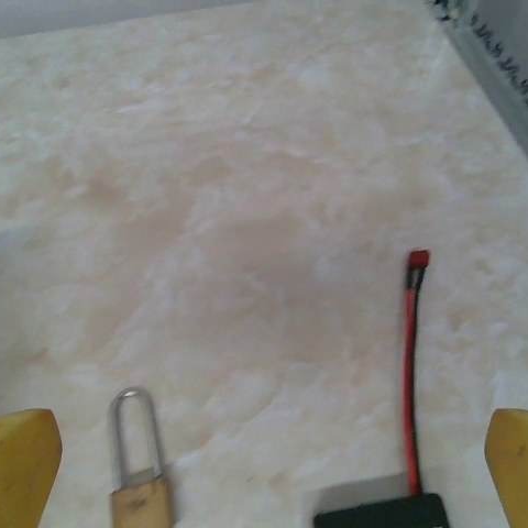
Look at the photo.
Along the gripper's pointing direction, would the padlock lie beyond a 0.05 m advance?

Yes

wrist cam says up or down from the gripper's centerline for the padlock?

To point straight at the padlock, the robot's hand shifts in its camera picture down.

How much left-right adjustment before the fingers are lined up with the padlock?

Measured sideways from the fingers, the position of the padlock is 0.066 m to the left.

